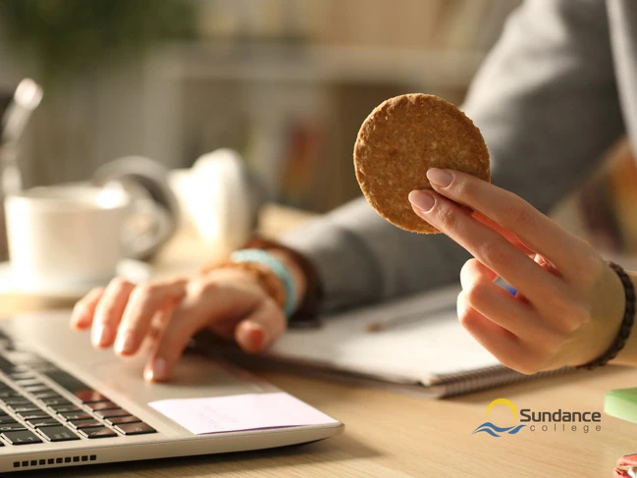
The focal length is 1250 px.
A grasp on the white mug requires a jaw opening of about 82 millimeters.
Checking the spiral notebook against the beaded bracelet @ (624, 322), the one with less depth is the beaded bracelet.
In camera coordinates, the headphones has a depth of 1249 millimeters.
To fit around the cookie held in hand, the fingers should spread 67 millimeters.
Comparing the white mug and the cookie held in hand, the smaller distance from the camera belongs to the cookie held in hand.
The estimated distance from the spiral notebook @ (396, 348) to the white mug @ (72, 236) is 329 millimeters.
